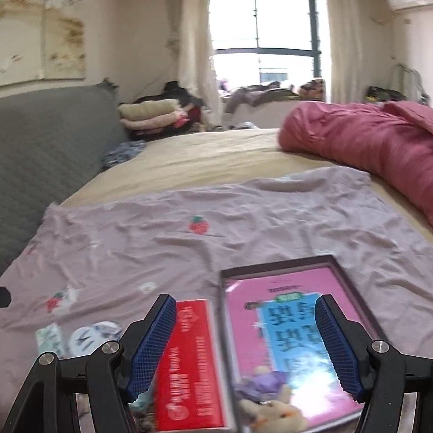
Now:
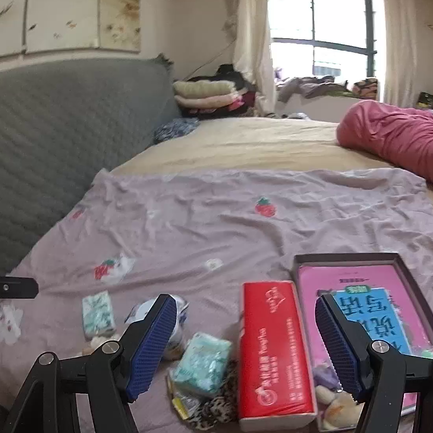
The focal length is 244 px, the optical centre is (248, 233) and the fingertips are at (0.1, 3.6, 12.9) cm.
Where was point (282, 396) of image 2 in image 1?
[192, 411]
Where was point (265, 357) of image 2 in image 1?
[176, 375]
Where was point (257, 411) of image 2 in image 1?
[168, 425]
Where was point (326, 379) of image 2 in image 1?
[248, 392]
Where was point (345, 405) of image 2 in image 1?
[269, 418]
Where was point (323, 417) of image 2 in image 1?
[252, 429]
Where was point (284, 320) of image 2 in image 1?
[194, 338]
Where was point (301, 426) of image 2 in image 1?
out of view
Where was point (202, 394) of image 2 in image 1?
[134, 411]
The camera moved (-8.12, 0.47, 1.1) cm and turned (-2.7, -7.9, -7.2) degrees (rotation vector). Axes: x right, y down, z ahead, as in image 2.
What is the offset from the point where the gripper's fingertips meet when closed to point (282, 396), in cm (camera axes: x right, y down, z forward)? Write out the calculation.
In image 1: (192, 411)
Lens distortion: too large to triangulate
Depth ~ 19.0 cm
Right of the camera ~ 3.2 cm
Down from the camera ~ 15.3 cm
Offset = (right, down, depth) - fingertips = (3.2, 15.3, 19.0) - (0.1, 3.6, 12.9) = (3.1, 11.7, 6.1) cm
If I closed now, would that point be between the fingertips? no
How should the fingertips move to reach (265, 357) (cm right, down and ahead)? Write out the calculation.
In image 1: (176, 375)
Lens distortion: too large to triangulate
Depth ~ 22.7 cm
Right of the camera ~ 1.8 cm
Down from the camera ~ 12.8 cm
Offset = (right, down, depth) - fingertips = (1.8, 12.8, 22.7) - (0.1, 3.6, 12.9) = (1.7, 9.2, 9.8) cm
If I closed now, would that point be between the fingertips? no
